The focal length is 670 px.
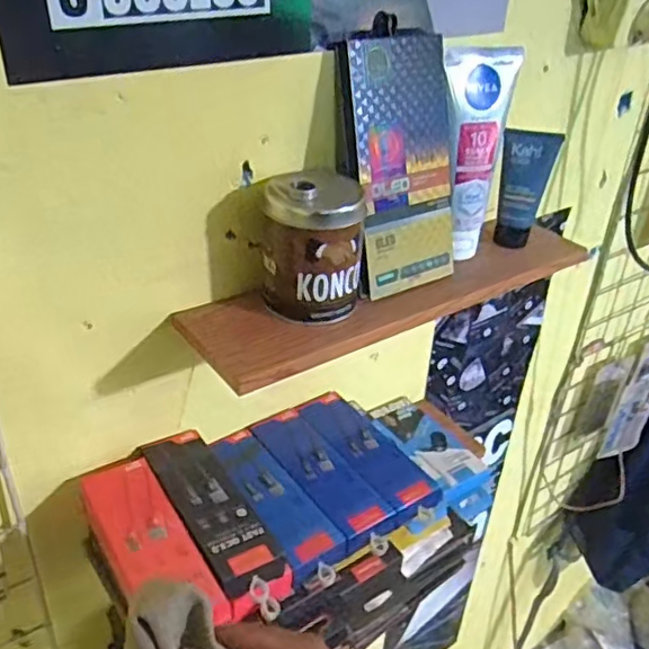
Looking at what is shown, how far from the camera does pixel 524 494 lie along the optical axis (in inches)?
44.32

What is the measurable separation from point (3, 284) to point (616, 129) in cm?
67.5

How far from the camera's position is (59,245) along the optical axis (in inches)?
16.94

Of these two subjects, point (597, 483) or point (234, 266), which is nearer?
point (234, 266)

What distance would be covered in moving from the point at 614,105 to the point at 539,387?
399 mm

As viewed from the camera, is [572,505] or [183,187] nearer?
[183,187]

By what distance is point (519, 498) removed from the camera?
1.131 m

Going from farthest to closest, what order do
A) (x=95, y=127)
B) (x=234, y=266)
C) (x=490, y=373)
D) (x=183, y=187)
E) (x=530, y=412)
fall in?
(x=530, y=412)
(x=490, y=373)
(x=234, y=266)
(x=183, y=187)
(x=95, y=127)

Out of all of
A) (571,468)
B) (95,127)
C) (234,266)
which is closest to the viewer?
(95,127)

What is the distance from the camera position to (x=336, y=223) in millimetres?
475

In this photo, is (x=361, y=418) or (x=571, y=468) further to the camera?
(x=571, y=468)

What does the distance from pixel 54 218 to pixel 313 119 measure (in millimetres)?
204

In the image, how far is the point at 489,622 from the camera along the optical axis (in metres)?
1.264

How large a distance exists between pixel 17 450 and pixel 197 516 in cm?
13.6

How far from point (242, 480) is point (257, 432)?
0.192 ft

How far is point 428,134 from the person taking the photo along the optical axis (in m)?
0.537

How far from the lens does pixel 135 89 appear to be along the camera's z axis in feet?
1.370

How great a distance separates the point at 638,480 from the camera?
3.855 ft

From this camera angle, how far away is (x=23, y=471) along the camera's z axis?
48.8 cm

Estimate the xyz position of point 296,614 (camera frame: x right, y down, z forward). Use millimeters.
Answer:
(-21, 216, 501)

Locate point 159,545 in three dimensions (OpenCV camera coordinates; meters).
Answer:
(-0.115, 0.154, 0.469)

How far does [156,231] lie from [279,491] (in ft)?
0.774

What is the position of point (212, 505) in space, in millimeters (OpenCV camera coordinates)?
(-84, 136, 507)
